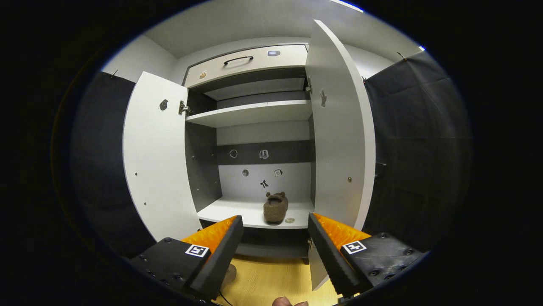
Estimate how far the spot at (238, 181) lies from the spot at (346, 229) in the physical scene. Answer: 27.5 in
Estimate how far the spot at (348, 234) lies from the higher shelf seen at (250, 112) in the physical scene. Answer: 19.6 in
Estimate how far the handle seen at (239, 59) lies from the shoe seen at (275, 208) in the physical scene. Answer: 25.0 in
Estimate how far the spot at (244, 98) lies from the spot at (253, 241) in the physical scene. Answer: 33.1 in
